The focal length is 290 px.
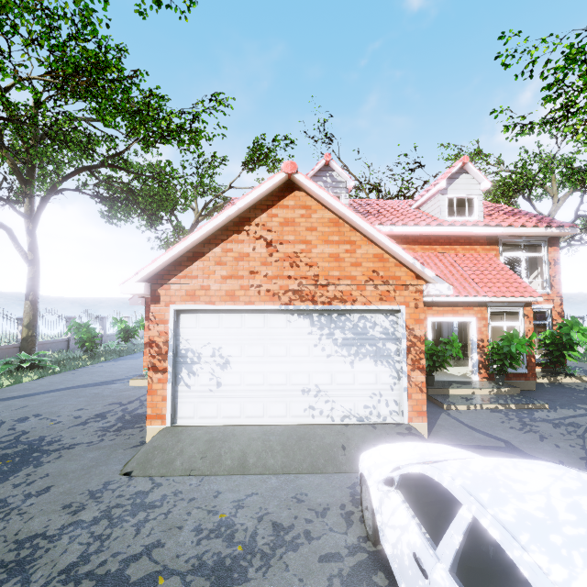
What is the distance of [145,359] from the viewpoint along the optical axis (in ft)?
39.7

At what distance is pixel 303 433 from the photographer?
5.97 metres

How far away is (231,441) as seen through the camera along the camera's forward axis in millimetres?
5699

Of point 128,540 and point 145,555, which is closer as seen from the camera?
point 145,555

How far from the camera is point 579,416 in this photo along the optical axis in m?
7.75

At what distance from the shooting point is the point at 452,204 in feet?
43.5

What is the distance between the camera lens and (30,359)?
13.7 m

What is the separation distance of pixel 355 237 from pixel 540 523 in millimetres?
5536

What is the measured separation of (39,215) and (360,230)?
1546cm

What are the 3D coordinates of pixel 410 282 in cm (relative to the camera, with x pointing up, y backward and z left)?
(26, -659, -263)

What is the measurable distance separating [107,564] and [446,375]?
445 inches

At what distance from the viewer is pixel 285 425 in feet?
20.5

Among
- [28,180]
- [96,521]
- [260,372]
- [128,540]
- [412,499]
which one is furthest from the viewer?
[28,180]

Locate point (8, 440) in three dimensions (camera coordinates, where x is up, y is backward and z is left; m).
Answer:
(-3.15, -6.29, 6.10)

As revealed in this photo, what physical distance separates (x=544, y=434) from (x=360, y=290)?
5279 mm

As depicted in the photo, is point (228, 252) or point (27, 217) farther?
point (27, 217)

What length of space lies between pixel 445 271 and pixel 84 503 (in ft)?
40.2

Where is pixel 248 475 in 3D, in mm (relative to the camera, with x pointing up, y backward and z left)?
(-3058, -4930, 763)

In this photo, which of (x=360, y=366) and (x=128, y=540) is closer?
(x=128, y=540)

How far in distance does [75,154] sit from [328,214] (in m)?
18.7

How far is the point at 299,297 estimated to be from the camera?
21.3 ft

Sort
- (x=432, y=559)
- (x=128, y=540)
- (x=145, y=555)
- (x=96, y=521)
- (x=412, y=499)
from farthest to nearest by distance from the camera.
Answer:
1. (x=96, y=521)
2. (x=128, y=540)
3. (x=145, y=555)
4. (x=412, y=499)
5. (x=432, y=559)

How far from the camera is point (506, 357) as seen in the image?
9.60 m
